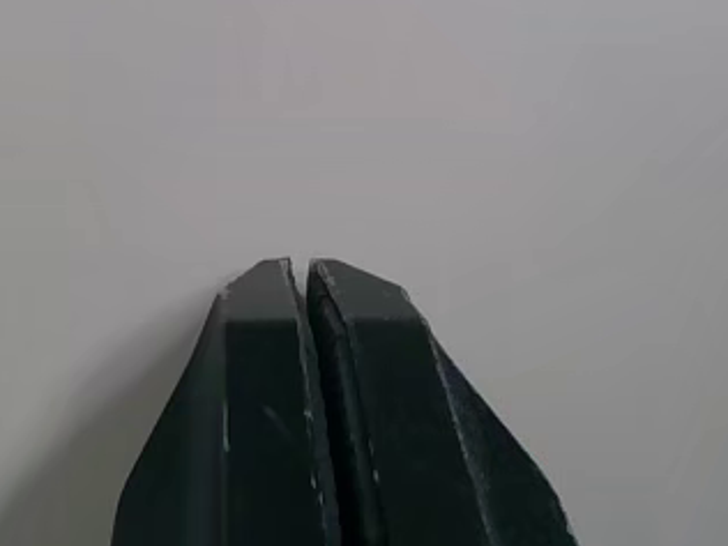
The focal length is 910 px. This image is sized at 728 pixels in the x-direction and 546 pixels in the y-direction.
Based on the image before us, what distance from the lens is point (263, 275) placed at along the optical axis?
95 mm

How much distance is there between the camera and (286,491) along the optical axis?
0.208ft

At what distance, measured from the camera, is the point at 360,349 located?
0.250ft

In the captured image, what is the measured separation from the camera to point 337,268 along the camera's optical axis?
0.310 feet

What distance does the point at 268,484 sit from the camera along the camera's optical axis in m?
0.064

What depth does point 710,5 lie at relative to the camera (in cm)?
14.3

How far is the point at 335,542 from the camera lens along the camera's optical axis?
6.2cm

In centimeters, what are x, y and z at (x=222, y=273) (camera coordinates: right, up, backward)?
(-1.6, 0.0, -10.1)

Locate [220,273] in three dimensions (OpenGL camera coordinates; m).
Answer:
(-0.016, 0.000, -0.101)

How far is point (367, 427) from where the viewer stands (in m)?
0.069

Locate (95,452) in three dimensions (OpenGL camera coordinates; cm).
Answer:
(-2.6, -1.7, -8.7)

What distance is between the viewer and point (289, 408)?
7.0 centimetres
